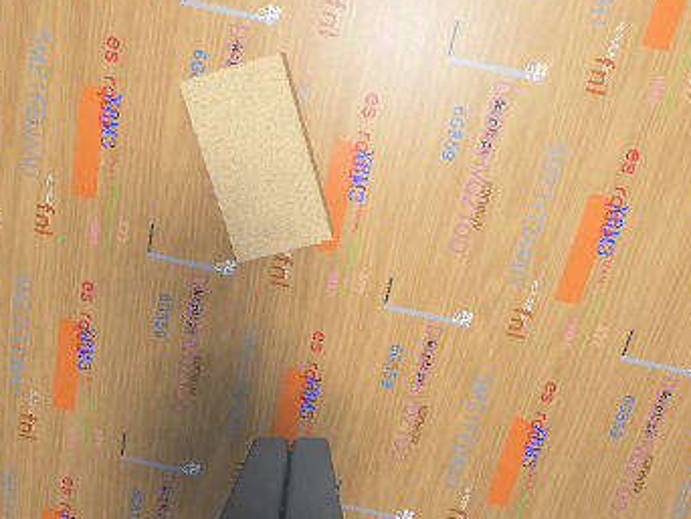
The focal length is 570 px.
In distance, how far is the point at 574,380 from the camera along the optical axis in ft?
1.340

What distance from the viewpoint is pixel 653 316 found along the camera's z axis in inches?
15.44

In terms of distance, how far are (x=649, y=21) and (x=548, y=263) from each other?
157 millimetres

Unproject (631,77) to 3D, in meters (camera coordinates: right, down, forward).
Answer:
(0.172, -0.111, 0.346)

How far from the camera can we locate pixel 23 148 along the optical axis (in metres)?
0.368

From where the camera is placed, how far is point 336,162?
36.6 centimetres

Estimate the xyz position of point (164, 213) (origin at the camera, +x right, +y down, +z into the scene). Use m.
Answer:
(-0.122, -0.032, 0.379)

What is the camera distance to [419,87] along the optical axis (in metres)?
0.350

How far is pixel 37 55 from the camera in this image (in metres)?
0.349

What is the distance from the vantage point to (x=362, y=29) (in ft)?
1.117

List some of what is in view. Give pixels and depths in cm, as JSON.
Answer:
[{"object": "box", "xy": [259, 156], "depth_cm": 34.0}]

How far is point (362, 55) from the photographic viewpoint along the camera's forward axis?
345 millimetres
